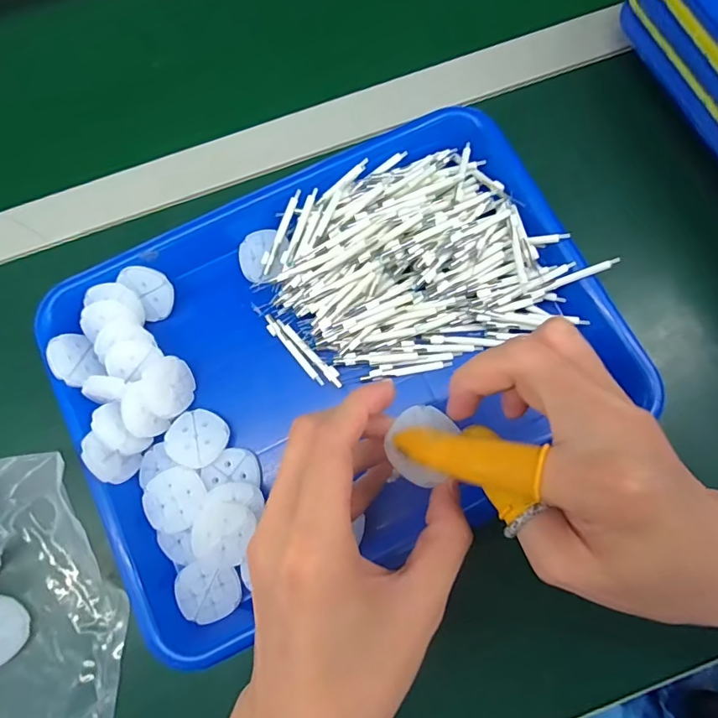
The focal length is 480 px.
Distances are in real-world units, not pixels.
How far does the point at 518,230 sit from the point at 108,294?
0.864ft

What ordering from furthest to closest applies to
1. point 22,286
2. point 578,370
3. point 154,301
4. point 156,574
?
point 22,286, point 154,301, point 156,574, point 578,370

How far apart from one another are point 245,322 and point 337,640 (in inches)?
8.03

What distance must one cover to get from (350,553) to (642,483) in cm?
10.6

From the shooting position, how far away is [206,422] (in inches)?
11.64

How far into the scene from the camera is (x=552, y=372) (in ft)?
0.60

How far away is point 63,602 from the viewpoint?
29.1 cm

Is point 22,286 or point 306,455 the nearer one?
point 306,455

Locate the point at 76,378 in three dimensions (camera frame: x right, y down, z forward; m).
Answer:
(-0.171, 0.012, 0.289)

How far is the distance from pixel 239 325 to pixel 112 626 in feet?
0.65

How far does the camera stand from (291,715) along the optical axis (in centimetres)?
18.3

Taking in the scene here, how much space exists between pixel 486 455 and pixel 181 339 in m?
0.22

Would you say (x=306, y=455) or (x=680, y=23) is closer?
(x=306, y=455)

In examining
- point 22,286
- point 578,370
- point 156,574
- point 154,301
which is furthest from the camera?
point 22,286

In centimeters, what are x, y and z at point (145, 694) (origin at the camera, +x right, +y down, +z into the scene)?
(-12.6, 19.8, 28.3)

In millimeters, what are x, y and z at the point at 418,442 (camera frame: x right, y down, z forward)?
(25, 36, 205)

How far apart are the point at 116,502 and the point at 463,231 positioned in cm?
26.2

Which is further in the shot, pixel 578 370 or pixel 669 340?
pixel 669 340

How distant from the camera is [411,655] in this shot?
195 mm

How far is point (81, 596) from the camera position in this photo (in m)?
0.29

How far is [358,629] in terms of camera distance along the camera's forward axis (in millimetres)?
181

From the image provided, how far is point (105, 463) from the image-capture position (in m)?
0.28

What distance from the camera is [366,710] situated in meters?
0.19
